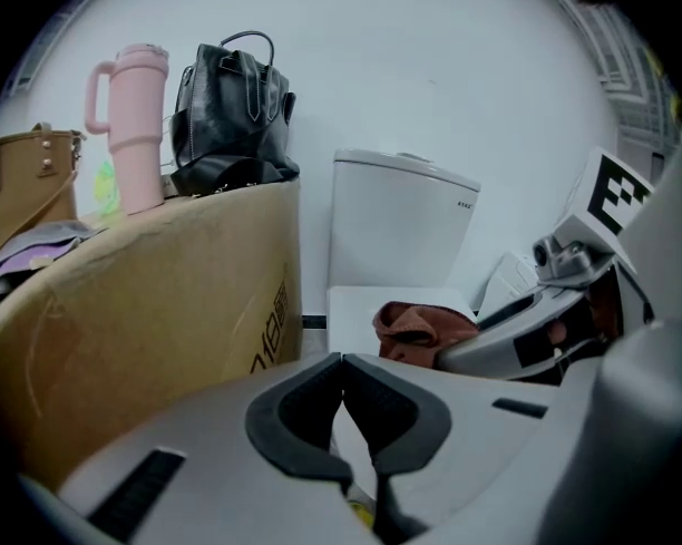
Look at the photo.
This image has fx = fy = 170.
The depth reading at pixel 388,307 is 130 mm.
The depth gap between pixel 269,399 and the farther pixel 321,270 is 580 mm.
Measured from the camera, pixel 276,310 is 303 mm away.
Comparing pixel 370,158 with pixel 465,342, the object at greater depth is pixel 370,158.
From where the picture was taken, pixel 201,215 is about 83 mm away.
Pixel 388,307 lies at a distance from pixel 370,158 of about 285 mm.
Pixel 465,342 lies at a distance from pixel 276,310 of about 295 mm.
